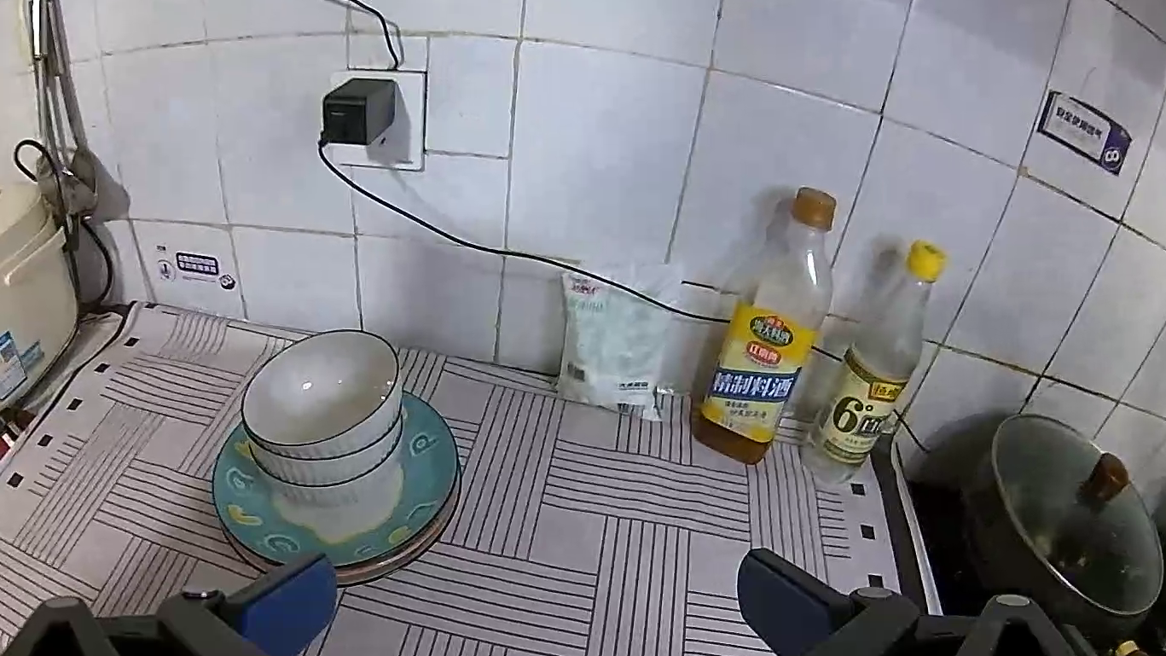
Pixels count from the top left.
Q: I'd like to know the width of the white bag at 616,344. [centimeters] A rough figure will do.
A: 9 centimeters
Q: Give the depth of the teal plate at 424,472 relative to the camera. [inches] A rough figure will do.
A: 20 inches
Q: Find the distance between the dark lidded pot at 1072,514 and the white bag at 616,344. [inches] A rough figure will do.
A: 20 inches
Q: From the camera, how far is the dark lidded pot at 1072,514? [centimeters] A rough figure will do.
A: 47 centimeters
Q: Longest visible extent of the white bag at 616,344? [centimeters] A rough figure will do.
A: 13 centimeters
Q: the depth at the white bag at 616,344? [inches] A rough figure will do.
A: 22 inches
